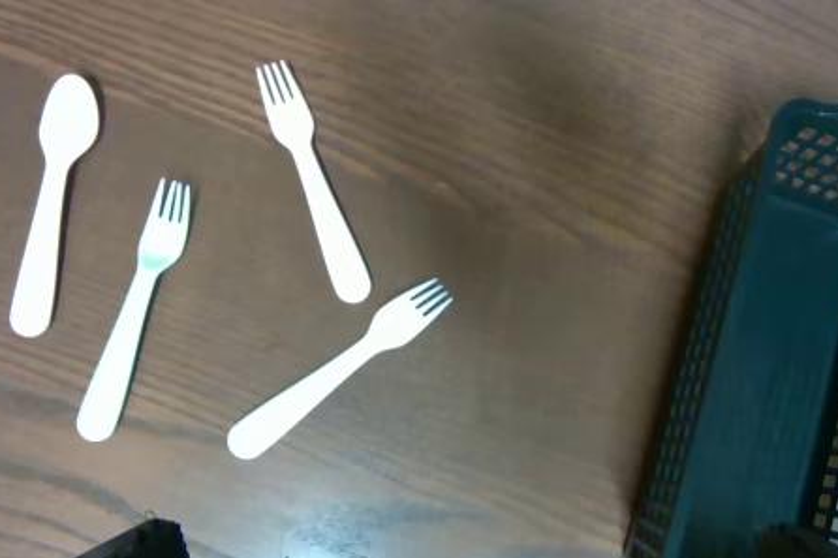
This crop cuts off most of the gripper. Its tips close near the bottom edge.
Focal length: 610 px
The distance from the fingertips to the white spoon is 39.0 centimetres.
By my estimate, the green basket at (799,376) is 39.8 centimetres from the camera.
The side-to-side move that centers the gripper on the green basket is 21.9 centimetres right.
